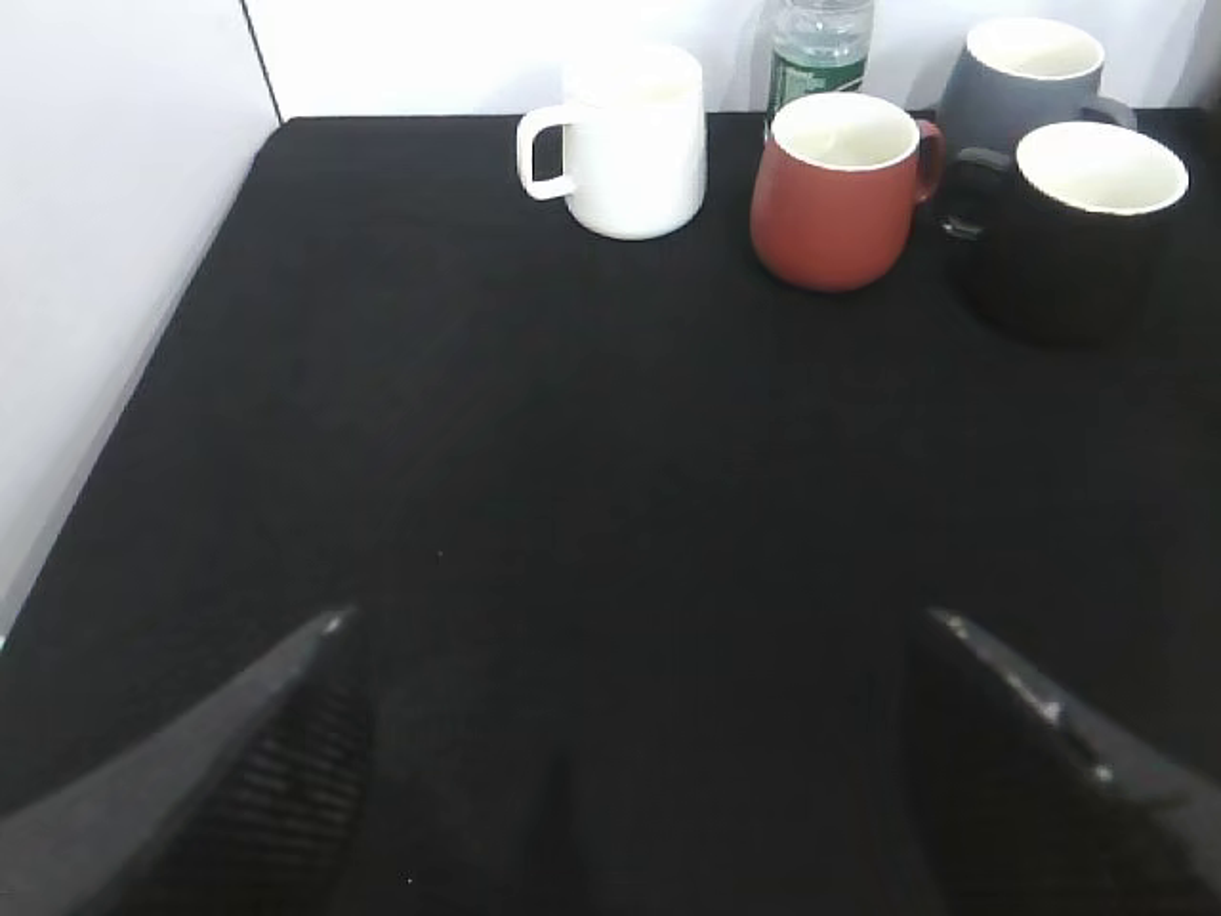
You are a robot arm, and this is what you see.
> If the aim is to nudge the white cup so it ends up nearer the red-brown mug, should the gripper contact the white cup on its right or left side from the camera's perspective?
left
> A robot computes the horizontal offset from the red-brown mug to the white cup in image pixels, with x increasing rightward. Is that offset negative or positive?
negative
